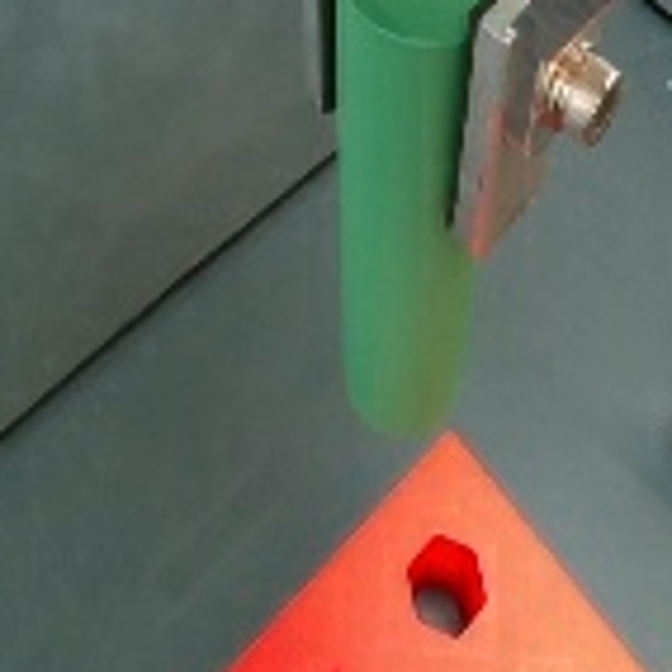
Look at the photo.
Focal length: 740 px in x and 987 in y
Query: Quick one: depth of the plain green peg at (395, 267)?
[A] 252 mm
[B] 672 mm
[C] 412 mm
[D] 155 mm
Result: [D]
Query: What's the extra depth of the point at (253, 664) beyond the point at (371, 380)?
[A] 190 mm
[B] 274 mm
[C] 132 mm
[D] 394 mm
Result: [C]
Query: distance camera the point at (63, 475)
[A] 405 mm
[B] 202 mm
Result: [A]
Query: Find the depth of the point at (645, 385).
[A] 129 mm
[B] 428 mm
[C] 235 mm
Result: [B]
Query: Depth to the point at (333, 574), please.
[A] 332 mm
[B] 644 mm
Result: [A]
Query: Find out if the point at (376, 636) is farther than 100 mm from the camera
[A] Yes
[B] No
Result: [A]
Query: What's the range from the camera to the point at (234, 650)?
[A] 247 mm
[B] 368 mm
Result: [B]
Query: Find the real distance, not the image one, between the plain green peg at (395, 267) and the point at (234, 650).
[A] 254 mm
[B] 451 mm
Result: [A]
